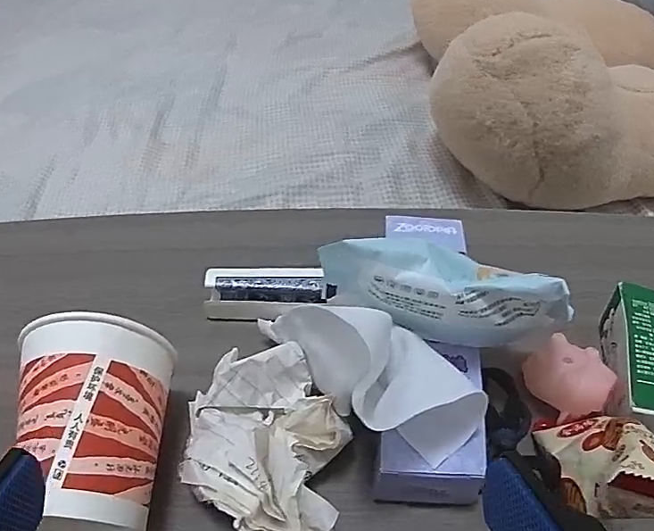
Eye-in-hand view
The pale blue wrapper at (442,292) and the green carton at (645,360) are 4.7 inches apart.
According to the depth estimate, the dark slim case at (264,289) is 11.2 inches from the camera.
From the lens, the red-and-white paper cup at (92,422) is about 7.1 inches away.
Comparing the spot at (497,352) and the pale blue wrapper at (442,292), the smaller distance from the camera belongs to the pale blue wrapper at (442,292).
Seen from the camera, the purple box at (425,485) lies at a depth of 8.0 inches.
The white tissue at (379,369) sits 6.9 inches from the camera.
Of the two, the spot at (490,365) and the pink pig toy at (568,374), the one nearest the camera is the pink pig toy at (568,374).
